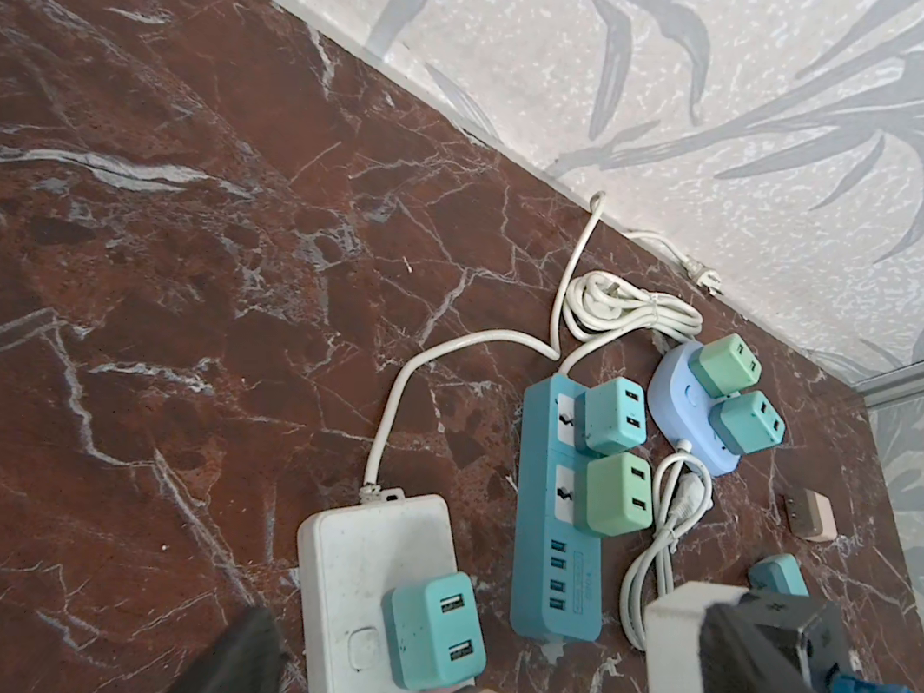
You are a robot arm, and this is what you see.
Which vertical direction in the frame moves the gripper away from the teal plug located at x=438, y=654? Answer: up
quick check: the white power strip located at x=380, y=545 to the left of gripper? True or false? Answer: true
To get to the white power strip, what vertical direction in the photo does the teal plug need to move in? Answer: up
in the photo, which way should the gripper shift sideways to get out of the way of the teal plug? Answer: right
